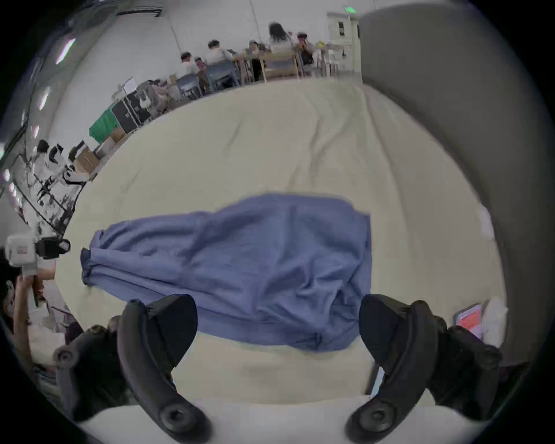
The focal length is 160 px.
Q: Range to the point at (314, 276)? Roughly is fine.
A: roughly 17 centimeters
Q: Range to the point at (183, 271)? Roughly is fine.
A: roughly 20 centimeters
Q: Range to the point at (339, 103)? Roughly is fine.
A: roughly 47 centimeters
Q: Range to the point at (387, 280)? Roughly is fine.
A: roughly 18 centimeters
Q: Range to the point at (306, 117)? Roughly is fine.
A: roughly 42 centimeters
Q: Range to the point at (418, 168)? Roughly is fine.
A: roughly 26 centimeters
